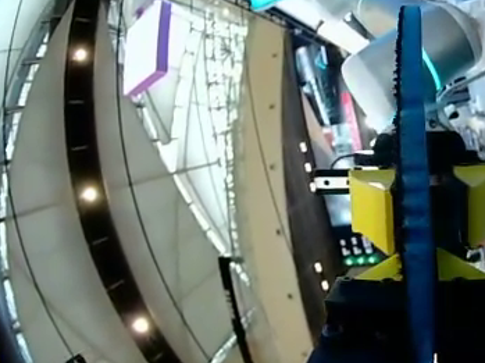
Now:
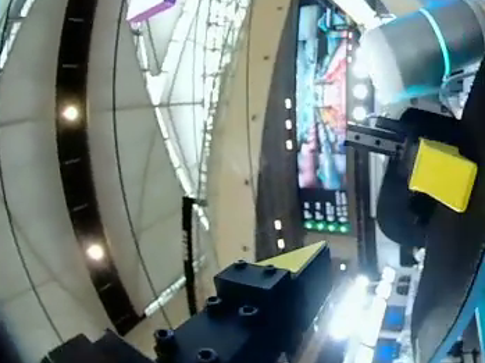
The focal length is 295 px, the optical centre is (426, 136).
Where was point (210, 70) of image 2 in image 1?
[219, 129]
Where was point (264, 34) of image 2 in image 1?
[265, 83]
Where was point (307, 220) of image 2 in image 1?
[347, 257]
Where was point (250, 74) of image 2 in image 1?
[259, 125]
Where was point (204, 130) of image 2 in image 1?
[226, 188]
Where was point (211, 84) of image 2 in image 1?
[224, 142]
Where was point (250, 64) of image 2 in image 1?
[257, 116]
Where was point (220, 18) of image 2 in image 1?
[218, 76]
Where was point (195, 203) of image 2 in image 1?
[231, 261]
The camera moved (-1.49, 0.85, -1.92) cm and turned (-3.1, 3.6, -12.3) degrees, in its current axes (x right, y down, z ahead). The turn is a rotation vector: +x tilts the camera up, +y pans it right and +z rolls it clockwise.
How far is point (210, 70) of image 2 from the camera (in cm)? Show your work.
In image 1: (219, 129)
Lens distortion: too large to triangulate
Depth by eye ~ 414.2 cm
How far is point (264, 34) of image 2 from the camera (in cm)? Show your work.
In image 1: (265, 83)
Lens distortion: too large to triangulate
Depth by eye ~ 509.7 cm
